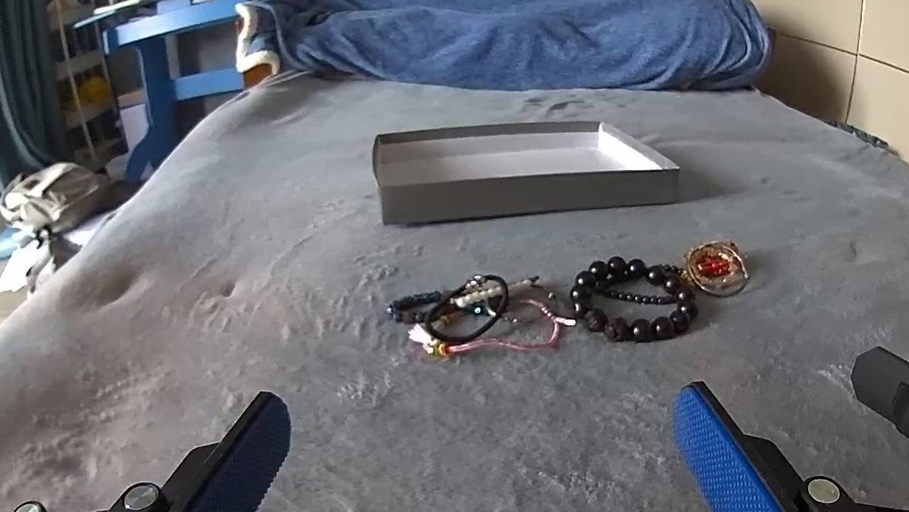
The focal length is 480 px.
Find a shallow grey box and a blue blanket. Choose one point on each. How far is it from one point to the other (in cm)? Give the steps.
Shallow grey box: at (580, 180), depth ≈ 42.2 cm
Blue blanket: at (652, 22), depth ≈ 105.7 cm
Difference across the image ≈ 63.4 cm
Depth difference = 105.7 - 42.2 = 63.5 cm
Total distance = √(difference across the image² + depth difference²) = √(63.4² + 63.5²) = 89.7 cm
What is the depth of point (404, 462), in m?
0.202
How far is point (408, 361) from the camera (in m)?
0.266
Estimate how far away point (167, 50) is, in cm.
161.5
